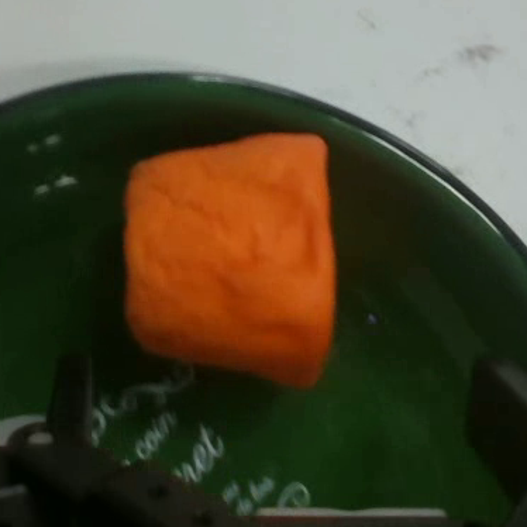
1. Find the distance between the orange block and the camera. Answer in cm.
18.1 cm.
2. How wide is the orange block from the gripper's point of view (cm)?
4.5 cm.
